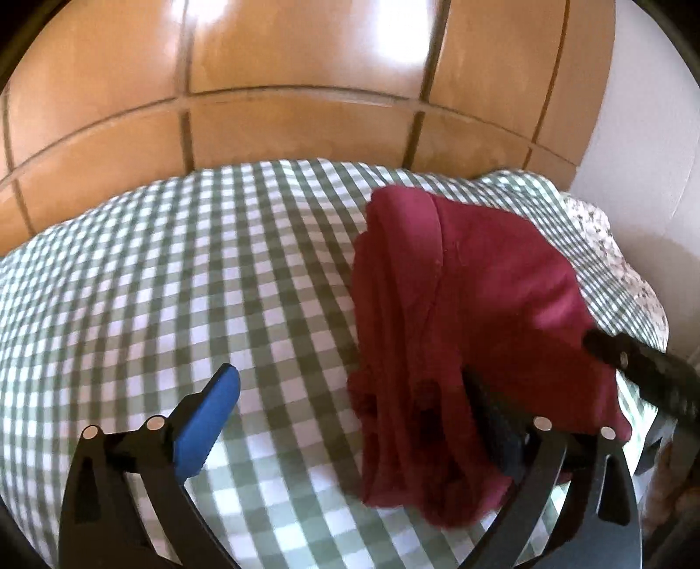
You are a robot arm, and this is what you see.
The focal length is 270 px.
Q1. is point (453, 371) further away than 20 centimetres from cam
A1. No.

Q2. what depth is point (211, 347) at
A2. About 16.9 centimetres.

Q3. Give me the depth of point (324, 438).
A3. About 14.1 centimetres.

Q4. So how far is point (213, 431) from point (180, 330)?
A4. About 12.6 centimetres.

